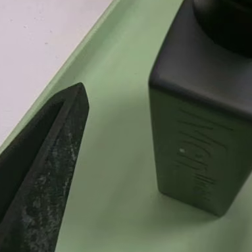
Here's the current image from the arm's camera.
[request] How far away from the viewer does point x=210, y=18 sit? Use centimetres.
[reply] 9.4 cm.
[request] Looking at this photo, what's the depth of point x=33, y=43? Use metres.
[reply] 0.234 m.
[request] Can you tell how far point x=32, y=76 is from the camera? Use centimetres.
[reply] 22.5 cm.
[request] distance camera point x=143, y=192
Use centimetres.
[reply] 19.2 cm.
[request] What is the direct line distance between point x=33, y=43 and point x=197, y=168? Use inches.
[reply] 5.2 in.
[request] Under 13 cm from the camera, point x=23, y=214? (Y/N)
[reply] Y.
